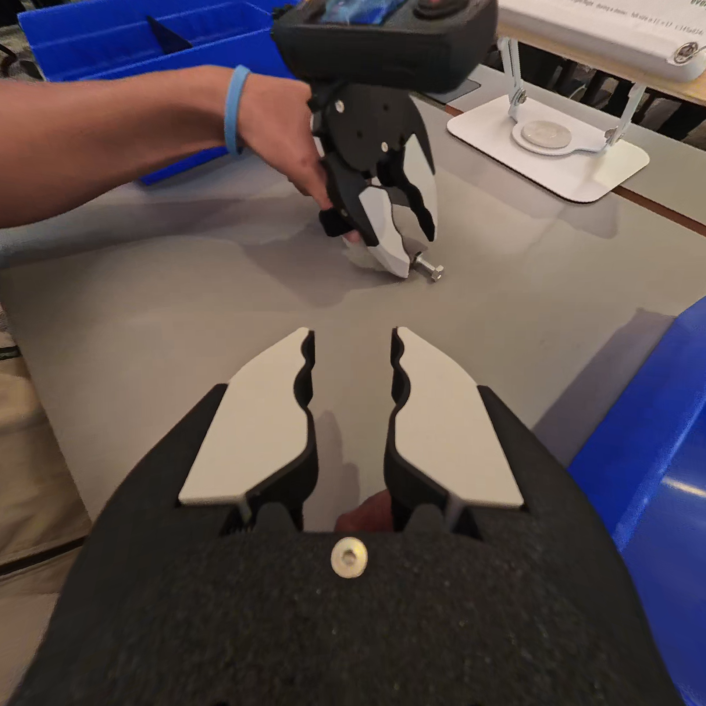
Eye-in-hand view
### Let me know the depth of the white stand @ (554, 153). Measure in inches. No need to be exact.
15

### How far from the camera would you say the bare bench @ (153, 324) is? Measure in inches. No need to be exact.
10

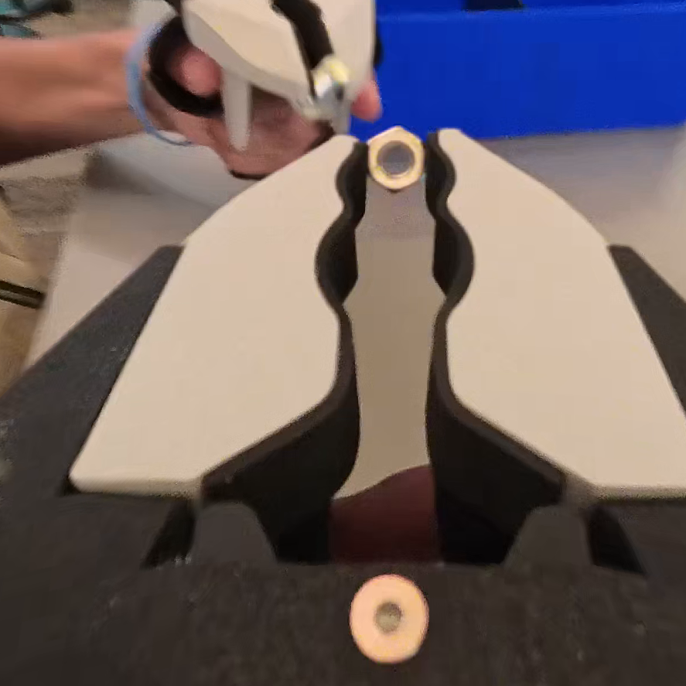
### Let me know the depth of the spot at pixel (351, 548). Measure in inches. No need to be exact.
10

### How far from the camera would you say the spot at pixel (281, 450) is? Measure in inches. No need to be exact.
3

